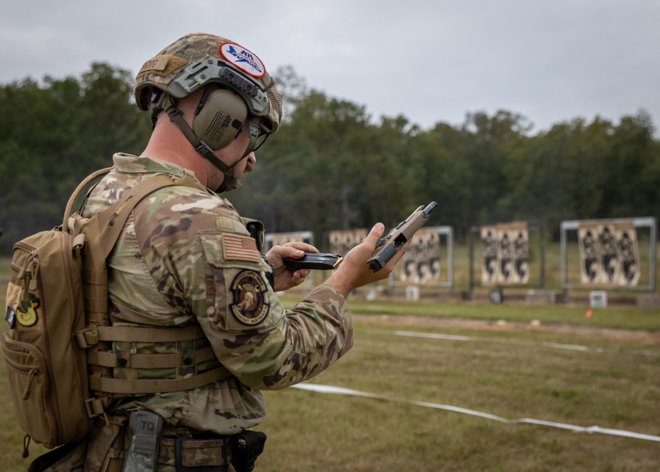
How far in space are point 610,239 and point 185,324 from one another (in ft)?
57.7

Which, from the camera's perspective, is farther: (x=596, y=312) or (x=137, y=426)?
(x=596, y=312)

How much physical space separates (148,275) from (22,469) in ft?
12.3

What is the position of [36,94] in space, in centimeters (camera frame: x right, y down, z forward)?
(-1805, -871, 3991)

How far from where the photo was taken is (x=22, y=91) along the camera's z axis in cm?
4112

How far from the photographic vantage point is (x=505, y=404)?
20.9ft

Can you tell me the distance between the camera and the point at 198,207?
5.40 feet

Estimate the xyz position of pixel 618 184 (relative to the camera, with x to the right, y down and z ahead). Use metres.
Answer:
(17.99, -3.23, 40.41)

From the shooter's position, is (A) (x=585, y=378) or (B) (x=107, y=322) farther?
(A) (x=585, y=378)

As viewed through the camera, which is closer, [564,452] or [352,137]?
[564,452]

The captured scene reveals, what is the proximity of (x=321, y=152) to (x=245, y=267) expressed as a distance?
39748 mm

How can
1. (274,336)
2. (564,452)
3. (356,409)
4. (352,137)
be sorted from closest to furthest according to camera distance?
1. (274,336)
2. (564,452)
3. (356,409)
4. (352,137)

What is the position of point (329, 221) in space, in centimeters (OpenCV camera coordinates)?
(-2, -89, 3884)

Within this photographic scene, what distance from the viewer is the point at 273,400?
21.6 ft

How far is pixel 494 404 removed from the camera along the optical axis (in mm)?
6387

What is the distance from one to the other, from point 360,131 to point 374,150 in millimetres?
1510

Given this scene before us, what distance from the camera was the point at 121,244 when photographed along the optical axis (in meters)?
1.68

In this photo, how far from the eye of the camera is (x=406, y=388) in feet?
23.3

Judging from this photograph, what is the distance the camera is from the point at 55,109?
37.2 metres

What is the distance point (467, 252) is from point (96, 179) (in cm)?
3716

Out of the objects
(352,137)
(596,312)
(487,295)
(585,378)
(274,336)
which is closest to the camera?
(274,336)

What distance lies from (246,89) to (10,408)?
5.39 metres

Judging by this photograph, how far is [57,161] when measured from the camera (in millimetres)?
34281
